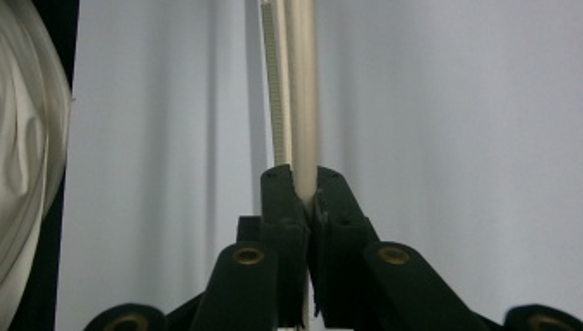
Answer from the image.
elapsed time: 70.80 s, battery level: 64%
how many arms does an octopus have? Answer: an octopus has eight arms.
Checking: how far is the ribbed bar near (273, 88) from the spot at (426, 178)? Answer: 0.103 meters.
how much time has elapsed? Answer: 70.80 s
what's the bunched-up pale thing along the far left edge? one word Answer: cloth
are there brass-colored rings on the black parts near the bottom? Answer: yes, there are
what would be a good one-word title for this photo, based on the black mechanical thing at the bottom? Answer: gripper
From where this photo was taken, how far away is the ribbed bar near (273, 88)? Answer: 0.218 meters.
